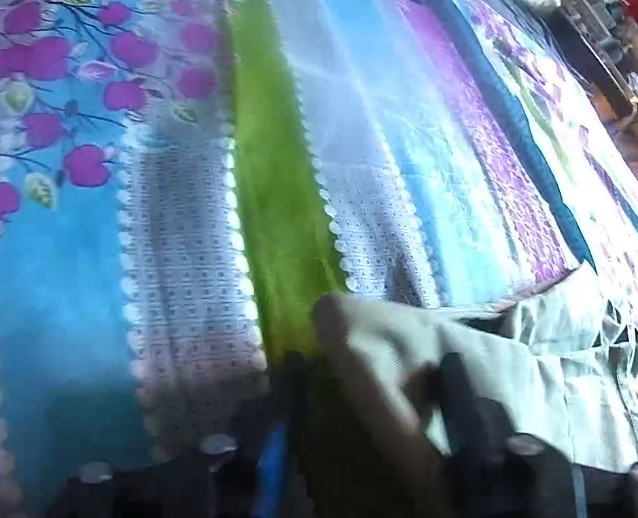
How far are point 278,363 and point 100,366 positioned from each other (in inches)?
2.26

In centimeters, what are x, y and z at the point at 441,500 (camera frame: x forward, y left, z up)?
(7.5, -2.4, -5.1)

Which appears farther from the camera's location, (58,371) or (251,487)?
(58,371)

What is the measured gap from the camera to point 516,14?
3.350ft

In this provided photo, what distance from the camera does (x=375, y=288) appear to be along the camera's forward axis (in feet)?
0.580

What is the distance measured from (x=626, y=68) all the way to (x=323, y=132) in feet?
6.864

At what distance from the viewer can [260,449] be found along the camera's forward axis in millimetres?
75

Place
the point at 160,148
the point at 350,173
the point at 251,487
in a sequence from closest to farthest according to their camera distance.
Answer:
the point at 251,487, the point at 160,148, the point at 350,173

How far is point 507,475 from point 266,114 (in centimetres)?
17.5

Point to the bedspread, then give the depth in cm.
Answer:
[100, 242], 12.2 cm

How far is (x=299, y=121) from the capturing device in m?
0.200

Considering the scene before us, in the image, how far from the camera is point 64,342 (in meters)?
0.103

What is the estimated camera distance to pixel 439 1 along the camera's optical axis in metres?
0.445

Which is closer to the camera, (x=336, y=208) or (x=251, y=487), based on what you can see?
(x=251, y=487)

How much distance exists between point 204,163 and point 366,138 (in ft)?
0.337

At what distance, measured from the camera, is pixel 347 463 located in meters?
0.112

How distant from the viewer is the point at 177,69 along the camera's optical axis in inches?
6.69

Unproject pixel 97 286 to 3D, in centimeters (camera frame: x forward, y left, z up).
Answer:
(11.6, 6.8, -0.8)
